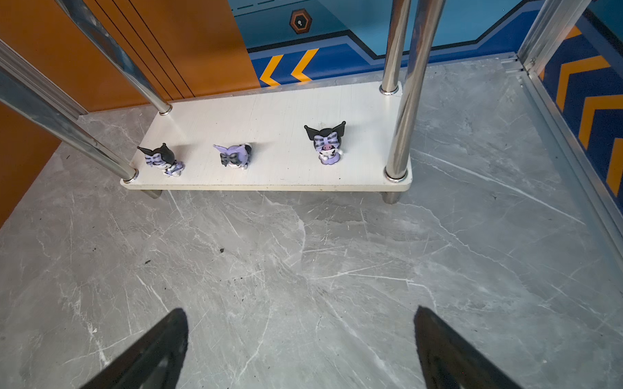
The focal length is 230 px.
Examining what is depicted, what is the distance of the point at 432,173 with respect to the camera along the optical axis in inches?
15.00

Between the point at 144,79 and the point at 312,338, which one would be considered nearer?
the point at 312,338

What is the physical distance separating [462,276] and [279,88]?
52.8cm

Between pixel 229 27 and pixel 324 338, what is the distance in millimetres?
573

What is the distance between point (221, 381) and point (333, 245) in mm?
224

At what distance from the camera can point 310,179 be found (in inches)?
13.32

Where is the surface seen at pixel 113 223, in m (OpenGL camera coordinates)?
(-0.405, -0.056, -0.451)

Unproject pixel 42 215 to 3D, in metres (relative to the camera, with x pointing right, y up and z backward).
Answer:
(-0.622, -0.046, -0.500)

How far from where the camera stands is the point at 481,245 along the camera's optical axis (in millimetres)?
323

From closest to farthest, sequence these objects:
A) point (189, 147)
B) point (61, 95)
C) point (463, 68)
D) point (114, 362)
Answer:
point (114, 362) < point (189, 147) < point (463, 68) < point (61, 95)

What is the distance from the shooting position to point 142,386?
70mm

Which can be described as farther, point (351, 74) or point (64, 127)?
point (351, 74)

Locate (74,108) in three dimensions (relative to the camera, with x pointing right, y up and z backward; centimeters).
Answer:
(-74.0, 25.2, -67.1)

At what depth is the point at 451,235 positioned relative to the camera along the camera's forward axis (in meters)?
0.335

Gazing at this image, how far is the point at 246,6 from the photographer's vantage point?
0.444 metres

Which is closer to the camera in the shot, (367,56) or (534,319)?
(534,319)

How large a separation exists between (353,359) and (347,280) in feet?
0.284

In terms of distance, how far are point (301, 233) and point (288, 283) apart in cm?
7.4

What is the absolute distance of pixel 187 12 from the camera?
0.456 meters

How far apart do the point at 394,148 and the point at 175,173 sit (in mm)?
347

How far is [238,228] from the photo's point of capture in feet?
1.304

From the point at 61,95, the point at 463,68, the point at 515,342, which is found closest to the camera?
the point at 515,342

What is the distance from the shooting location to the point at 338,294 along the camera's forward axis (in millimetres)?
325
